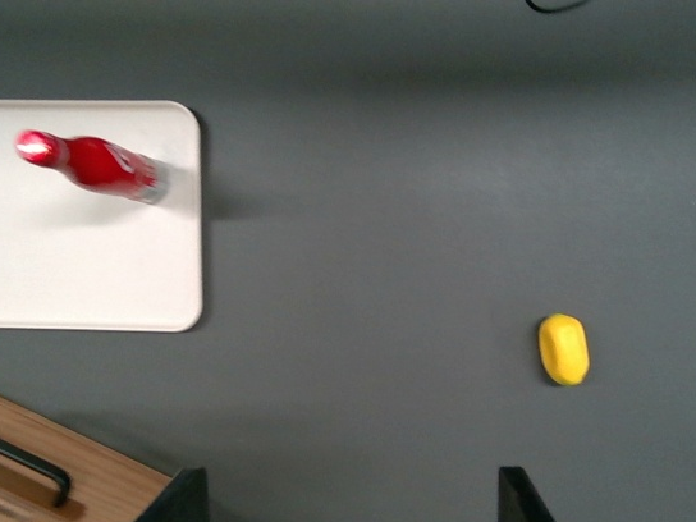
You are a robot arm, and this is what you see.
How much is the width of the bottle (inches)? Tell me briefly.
Around 1.9 inches across.
